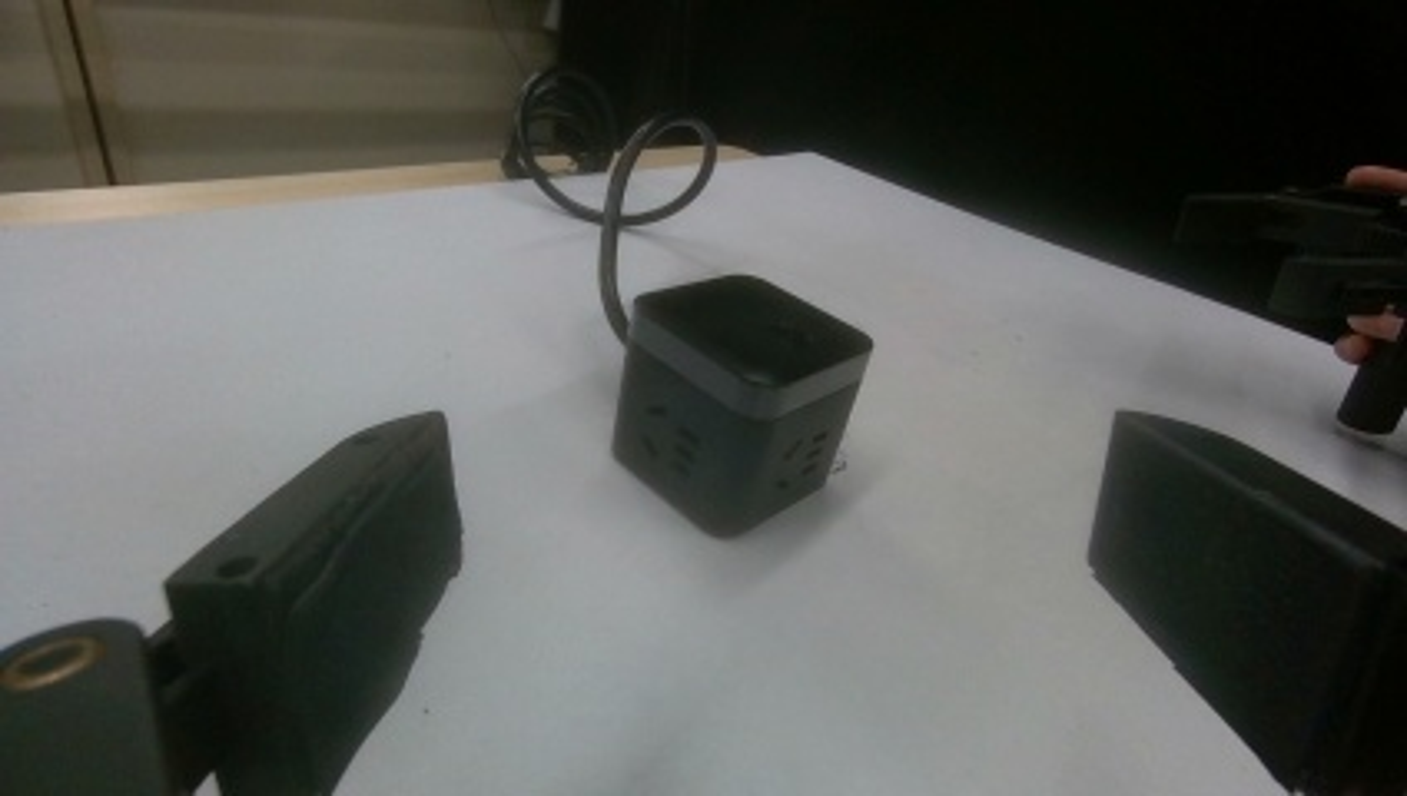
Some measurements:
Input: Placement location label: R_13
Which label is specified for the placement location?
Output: R_13
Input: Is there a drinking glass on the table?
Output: No, there is no drinking glass on the table.
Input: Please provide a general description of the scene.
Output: A dark, cube-shaped power socket with a looping cable rests on a white tabletop, between two black gripper jaws in the foreground. At the right edge, fingers are visible beside another dark device. The background is pale on the left and very dark on the right.
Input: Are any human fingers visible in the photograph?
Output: Yes, at the right edge.
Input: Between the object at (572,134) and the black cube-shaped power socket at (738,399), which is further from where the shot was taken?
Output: The object at (572,134)
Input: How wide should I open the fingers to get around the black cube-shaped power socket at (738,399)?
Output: 2.9 inches
